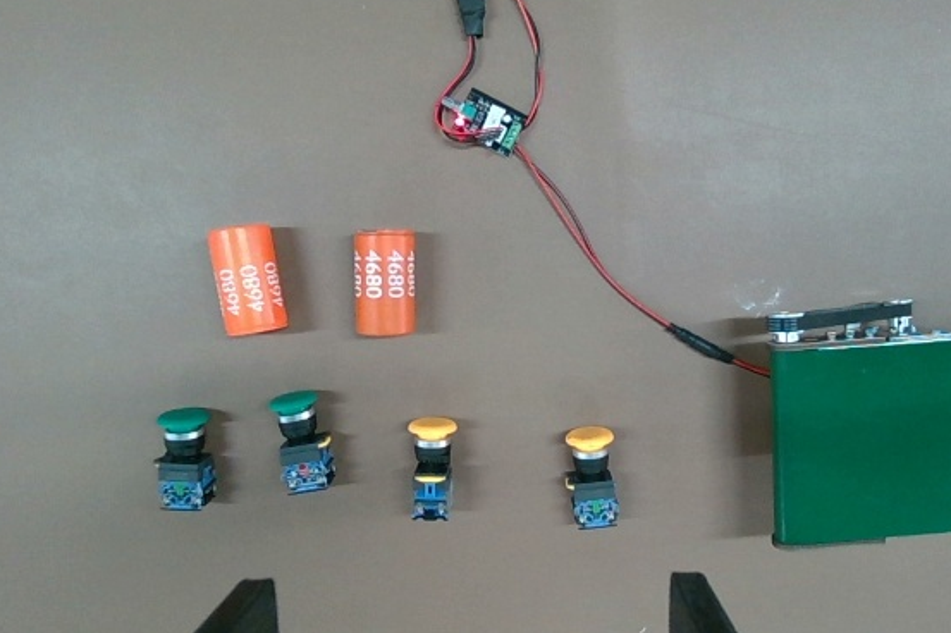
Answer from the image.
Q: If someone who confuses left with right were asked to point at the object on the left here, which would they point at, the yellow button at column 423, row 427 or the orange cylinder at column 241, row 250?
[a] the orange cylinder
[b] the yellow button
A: [b]
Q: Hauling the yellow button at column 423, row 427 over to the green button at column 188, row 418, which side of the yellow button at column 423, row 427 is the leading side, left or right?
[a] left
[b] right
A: [a]
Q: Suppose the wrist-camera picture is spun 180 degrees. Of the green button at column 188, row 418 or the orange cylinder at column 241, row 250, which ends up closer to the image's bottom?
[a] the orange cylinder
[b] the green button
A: [a]
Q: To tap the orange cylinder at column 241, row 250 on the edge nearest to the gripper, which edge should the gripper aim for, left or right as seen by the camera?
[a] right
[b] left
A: [a]
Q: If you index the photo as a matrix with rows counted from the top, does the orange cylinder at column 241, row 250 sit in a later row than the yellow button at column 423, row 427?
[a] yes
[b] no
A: [b]
